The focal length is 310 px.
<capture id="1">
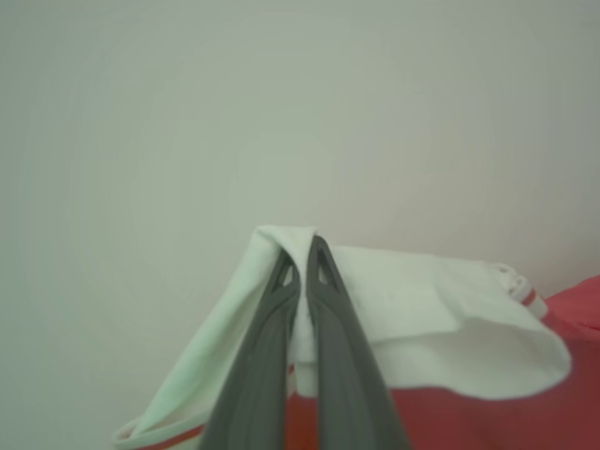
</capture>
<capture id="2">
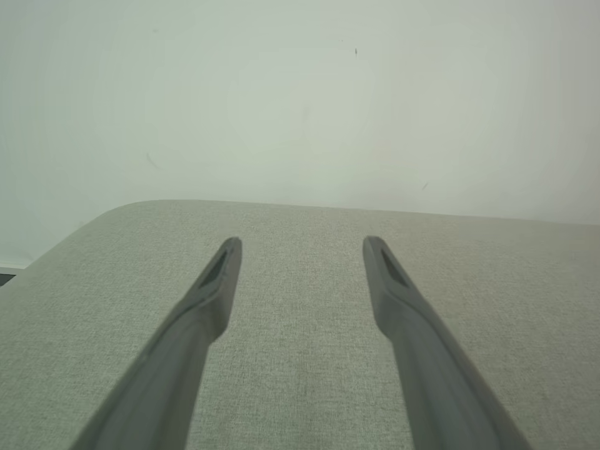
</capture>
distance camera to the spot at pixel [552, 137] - 62 cm
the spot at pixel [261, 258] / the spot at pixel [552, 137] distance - 67 cm
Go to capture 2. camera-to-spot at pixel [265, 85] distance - 59 cm
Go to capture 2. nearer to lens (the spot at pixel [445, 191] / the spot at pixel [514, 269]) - the spot at pixel [514, 269]
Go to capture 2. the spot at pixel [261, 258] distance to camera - 34 cm
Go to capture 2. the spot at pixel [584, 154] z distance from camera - 63 cm
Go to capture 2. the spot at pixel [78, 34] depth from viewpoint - 55 cm
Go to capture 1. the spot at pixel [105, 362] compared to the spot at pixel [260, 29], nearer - the spot at pixel [105, 362]
